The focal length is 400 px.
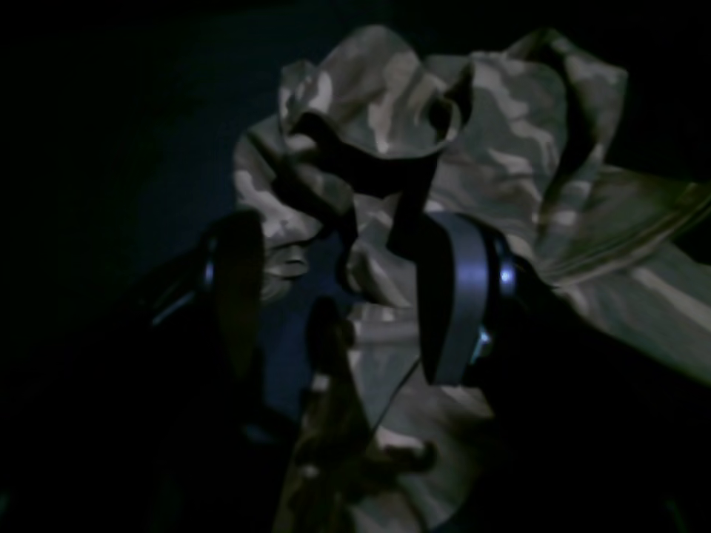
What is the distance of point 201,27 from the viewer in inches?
13.79

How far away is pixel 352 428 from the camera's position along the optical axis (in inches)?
8.70

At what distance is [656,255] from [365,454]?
206 millimetres

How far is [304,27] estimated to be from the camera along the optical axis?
351mm

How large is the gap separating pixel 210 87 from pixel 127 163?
0.302ft

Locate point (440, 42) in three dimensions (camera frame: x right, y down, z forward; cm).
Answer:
(7.2, -19.1, 34.5)

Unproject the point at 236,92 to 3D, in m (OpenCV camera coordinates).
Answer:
(-0.099, -0.145, 0.333)

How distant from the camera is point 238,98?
13.06 inches

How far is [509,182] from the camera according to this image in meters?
0.22

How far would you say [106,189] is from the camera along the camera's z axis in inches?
12.10

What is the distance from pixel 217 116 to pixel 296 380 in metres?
0.22

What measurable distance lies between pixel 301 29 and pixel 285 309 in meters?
0.25

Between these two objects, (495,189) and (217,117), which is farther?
(217,117)

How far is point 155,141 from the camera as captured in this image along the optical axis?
32.0cm

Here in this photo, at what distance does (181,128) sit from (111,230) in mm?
98

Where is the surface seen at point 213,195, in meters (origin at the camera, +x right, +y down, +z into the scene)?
(-0.108, -0.054, 0.306)

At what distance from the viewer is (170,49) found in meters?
0.34

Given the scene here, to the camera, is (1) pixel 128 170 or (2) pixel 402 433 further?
(1) pixel 128 170

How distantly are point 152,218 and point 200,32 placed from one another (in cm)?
17.5

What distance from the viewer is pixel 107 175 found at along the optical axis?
1.021ft
